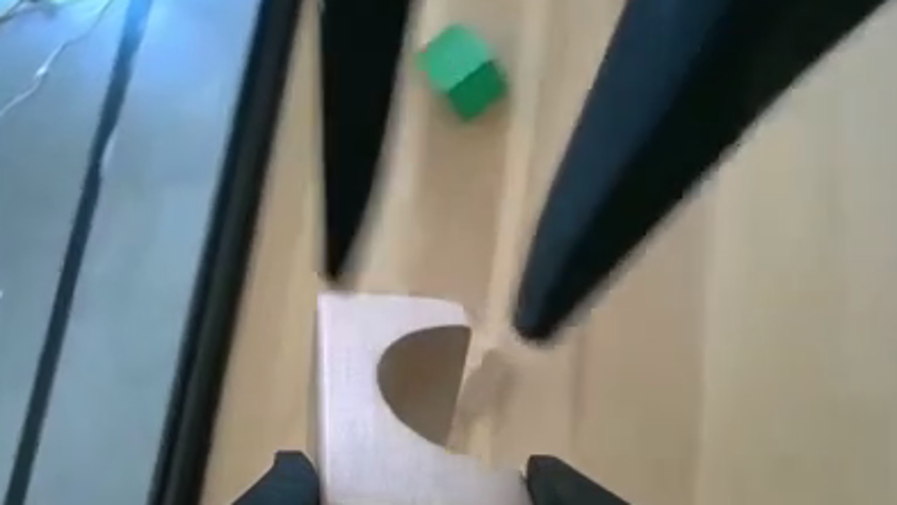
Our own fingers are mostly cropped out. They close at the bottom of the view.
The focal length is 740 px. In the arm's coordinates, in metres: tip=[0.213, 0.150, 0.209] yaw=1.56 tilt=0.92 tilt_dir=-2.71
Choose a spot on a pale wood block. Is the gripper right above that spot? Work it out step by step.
Pale wood block: at (400, 478)
Going straight down, the gripper lands at: (429, 491)
Error right in the image ≈ -0.002 m
Error up in the image ≈ 0.001 m
Image right, in the arm's axes = (cos(yaw), sin(yaw)) = (cos(1.56), sin(1.56)) = (0.011, 1.000)
Image up, in the arm's axes = (-sin(yaw), cos(yaw)) = (-1.000, 0.011)
Move = error right × image right + error up × image up = -0.002 × (0.011, 1.000) + 0.001 × (-1.000, 0.011) = (-0.001, -0.002) m
Goal = tip + move = (0.213, 0.150) + (-0.001, -0.002) = (0.212, 0.148) m
Length of the move = √((-0.001)² + (-0.002)²) = 0.002 m
Lined up (within 0.02 m)? 0.002 < 0.02, so yes
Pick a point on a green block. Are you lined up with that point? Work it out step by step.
Green block: at (457, 71)
Going straight down, the gripper lands at: (429, 491)
Error right in the image ≈ -0.049 m (measured in the arm's xy plane; from this camera angle, the point appears right of the landing spot)
Error up in the image ≈ 0.266 m
Image right, in the arm's axes = (cos(yaw), sin(yaw)) = (cos(1.56), sin(1.56)) = (0.011, 1.000)
Image up, in the arm's axes = (-sin(yaw), cos(yaw)) = (-1.000, 0.011)
Move = error right × image right + error up × image up = -0.049 × (0.011, 1.000) + 0.266 × (-1.000, 0.011) = (-0.267, -0.046) m
Goal = tip + move = (0.213, 0.150) + (-0.267, -0.046) = (-0.054, 0.104) m
Length of the move = √((-0.267)² + (-0.046)²) = 0.271 m
Lined up (within 0.02 m)? 0.271 ≥ 0.02, so no
